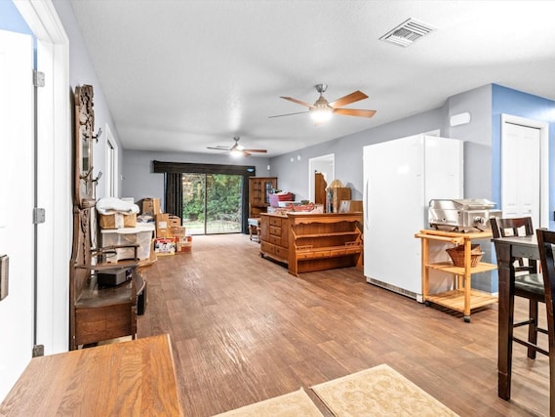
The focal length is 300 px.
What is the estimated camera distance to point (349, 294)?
368 cm

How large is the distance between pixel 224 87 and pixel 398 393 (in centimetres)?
352

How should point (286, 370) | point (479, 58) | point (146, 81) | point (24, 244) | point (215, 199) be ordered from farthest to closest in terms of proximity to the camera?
point (215, 199) > point (146, 81) > point (479, 58) > point (286, 370) > point (24, 244)

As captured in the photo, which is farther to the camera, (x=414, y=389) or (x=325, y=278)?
(x=325, y=278)

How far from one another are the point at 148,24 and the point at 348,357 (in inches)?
117

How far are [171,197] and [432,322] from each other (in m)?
7.42

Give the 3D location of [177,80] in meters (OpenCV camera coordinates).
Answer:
(-1.18, -1.50, 3.50)

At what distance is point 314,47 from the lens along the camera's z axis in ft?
8.90

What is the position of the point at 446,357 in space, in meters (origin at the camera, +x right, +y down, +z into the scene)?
(1.24, 1.10, 2.22)

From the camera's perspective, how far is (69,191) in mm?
1901

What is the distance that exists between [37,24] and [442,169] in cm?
383

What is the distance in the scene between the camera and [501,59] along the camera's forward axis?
2957 mm

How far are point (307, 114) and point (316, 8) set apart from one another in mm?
2677

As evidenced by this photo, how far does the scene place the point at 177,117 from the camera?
200 inches

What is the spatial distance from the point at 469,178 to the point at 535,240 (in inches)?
90.0

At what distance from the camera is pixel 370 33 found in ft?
8.14

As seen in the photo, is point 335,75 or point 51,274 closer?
point 51,274

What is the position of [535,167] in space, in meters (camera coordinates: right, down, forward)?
(3.44, -0.55, 4.03)

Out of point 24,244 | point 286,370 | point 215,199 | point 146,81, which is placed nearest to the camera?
point 24,244

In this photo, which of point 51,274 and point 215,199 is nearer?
point 51,274

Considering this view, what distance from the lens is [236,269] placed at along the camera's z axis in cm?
496

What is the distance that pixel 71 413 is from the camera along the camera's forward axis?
2.29 ft

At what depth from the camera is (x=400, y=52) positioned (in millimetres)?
2808
